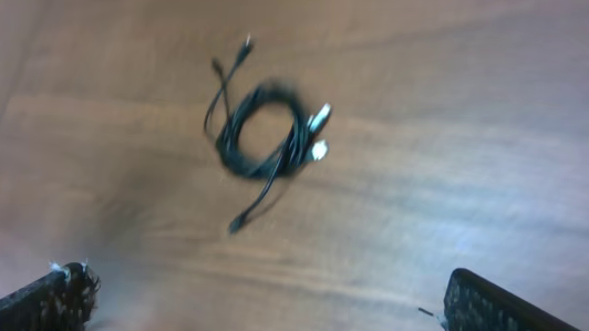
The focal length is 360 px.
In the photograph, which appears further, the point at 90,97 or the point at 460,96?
the point at 90,97

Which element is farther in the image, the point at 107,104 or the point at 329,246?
the point at 107,104

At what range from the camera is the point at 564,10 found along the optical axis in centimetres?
32.6

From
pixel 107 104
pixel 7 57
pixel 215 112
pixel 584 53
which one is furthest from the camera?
pixel 7 57

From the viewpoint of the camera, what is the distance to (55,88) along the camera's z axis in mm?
730

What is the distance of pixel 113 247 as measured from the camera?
1.700ft

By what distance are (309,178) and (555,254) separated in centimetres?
22.2

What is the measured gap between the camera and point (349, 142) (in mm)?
389

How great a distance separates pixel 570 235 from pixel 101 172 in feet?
1.995

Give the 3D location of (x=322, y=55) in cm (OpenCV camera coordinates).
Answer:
(3.3, -13.3, 43.3)

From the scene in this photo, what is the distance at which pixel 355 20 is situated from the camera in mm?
423

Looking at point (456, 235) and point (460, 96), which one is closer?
point (456, 235)

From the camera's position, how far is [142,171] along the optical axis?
531 mm

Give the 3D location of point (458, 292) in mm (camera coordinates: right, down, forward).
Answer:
(41, 32, 93)

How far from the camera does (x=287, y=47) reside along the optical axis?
1.514 ft

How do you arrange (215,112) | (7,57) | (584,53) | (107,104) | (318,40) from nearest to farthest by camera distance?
(584,53), (318,40), (215,112), (107,104), (7,57)

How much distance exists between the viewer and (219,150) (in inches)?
18.30

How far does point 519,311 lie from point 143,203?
1.682 feet

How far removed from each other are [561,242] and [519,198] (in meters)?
0.042

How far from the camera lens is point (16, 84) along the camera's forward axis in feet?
2.736

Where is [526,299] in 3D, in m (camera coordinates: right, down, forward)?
(0.178, 0.103, 0.288)

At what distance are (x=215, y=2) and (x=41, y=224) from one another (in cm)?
49.9
